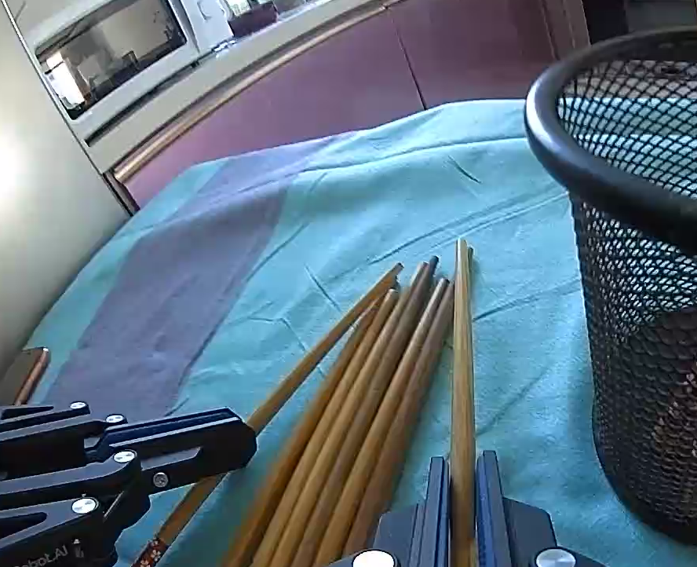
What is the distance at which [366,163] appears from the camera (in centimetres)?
27.6

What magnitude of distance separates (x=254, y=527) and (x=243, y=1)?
151.7 centimetres

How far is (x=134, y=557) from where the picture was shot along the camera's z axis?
5.69 inches

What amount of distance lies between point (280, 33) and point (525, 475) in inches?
32.43

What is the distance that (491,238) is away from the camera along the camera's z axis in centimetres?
18.5

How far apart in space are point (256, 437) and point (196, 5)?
3.059 feet

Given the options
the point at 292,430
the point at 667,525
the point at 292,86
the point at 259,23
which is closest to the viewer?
the point at 667,525

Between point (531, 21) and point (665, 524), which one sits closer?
point (665, 524)

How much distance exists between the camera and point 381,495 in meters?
0.120

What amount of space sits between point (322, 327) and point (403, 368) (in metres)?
0.051

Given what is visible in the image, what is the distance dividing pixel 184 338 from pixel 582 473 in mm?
195

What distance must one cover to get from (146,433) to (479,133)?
0.217m

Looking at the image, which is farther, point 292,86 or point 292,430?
point 292,86

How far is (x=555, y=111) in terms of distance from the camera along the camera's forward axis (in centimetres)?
6.7

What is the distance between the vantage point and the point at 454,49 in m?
1.202

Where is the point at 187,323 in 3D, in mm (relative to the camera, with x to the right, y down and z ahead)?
(-86, 18, 245)

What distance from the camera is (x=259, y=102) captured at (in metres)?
0.748

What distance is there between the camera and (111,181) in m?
0.599

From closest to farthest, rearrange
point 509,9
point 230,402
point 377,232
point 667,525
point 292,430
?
1. point 667,525
2. point 292,430
3. point 230,402
4. point 377,232
5. point 509,9

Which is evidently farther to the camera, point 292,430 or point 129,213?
point 129,213

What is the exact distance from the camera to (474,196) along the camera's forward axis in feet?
0.692

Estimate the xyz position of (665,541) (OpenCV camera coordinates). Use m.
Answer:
(0.073, 0.060, 0.083)

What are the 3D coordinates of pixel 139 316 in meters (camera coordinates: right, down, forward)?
(-0.131, 0.016, 0.280)
